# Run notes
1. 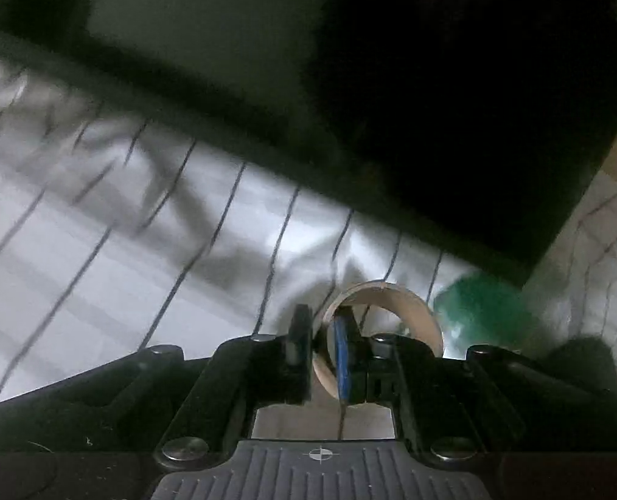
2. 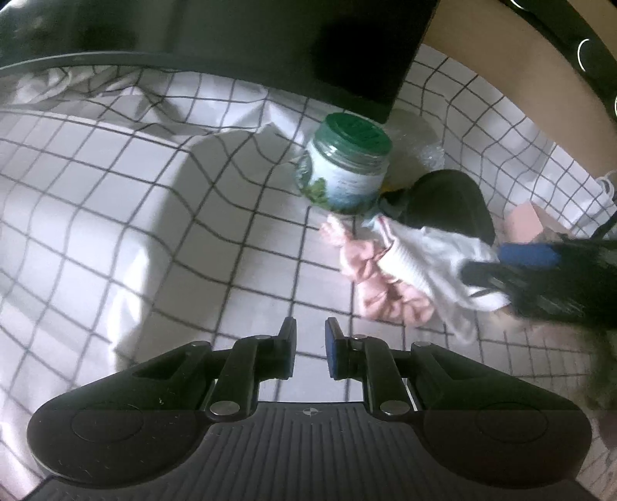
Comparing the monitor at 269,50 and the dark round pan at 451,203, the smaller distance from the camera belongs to the monitor.
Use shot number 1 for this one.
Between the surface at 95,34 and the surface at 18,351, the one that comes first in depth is the surface at 18,351.
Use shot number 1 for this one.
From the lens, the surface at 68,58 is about 253 millimeters away.
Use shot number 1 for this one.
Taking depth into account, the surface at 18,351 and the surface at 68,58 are 191 millimeters apart.
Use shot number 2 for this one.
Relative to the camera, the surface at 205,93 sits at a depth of 295 millimeters.
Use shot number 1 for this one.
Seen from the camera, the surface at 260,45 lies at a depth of 242 millimeters.
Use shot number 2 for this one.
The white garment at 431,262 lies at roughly 227 millimeters from the camera.
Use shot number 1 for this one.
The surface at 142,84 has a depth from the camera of 260 millimeters.
